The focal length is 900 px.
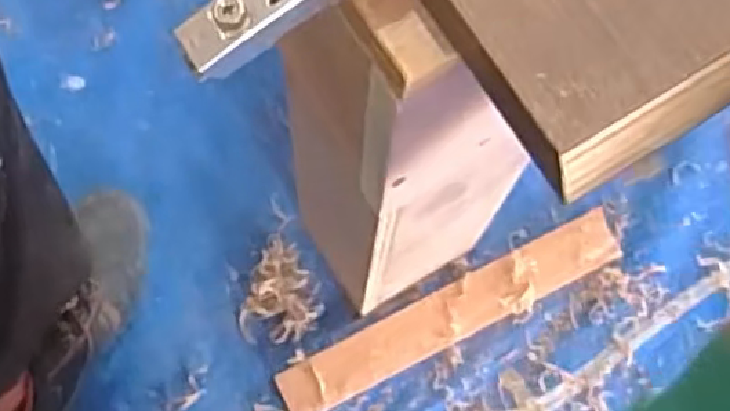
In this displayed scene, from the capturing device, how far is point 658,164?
931 mm

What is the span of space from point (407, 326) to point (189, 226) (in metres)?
0.237

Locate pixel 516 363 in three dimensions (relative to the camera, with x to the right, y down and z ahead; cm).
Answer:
(15.0, 15.6, 89.2)

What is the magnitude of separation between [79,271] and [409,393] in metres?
0.332

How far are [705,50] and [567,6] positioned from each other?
44mm

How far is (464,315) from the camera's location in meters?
0.881

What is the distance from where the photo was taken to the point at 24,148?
0.666m

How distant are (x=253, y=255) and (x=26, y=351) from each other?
9.55 inches

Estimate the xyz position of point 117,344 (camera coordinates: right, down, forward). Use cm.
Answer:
(-23.9, 13.4, 87.7)

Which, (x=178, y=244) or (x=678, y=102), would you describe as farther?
(x=178, y=244)

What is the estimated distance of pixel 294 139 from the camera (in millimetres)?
954

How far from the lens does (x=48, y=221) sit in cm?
70.7

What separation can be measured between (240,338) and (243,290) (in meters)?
0.047

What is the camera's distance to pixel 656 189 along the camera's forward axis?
0.936 m

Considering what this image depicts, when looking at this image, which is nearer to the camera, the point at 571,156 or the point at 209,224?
the point at 571,156

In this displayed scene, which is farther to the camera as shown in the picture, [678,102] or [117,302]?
[117,302]

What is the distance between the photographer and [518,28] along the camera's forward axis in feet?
0.916

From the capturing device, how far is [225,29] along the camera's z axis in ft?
0.895

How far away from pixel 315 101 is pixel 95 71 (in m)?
0.237

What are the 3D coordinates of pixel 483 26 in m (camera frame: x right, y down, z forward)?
(0.037, -0.056, 0.280)

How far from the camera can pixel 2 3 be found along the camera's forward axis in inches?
38.35
